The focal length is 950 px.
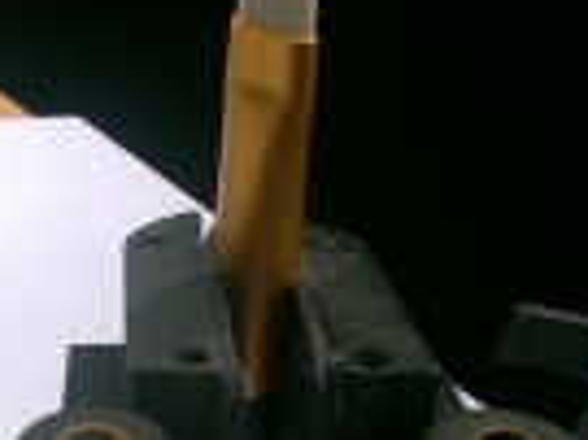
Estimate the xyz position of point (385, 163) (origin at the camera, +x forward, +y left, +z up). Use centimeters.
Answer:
(127.1, -11.2, 7.2)

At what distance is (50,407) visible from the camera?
0.345 m

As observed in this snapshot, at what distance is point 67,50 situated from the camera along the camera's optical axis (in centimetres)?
141.9

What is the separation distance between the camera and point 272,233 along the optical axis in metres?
0.096

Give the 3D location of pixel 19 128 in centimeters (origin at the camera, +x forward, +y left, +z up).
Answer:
(57.1, 17.0, 5.7)

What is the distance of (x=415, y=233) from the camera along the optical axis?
126.3cm

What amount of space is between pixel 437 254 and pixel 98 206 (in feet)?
2.562

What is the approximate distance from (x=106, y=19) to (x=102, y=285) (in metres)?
1.009

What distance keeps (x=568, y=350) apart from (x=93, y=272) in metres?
0.219

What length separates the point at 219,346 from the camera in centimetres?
8.5

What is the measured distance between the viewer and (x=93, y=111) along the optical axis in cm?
141.4

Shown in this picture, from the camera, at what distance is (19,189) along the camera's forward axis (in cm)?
49.7

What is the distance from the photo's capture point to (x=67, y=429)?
0.240 ft

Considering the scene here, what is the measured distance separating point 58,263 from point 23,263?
2.2 cm

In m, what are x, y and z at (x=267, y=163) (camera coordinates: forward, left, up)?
(0.094, 0.003, 0.005)

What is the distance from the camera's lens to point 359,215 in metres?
1.288
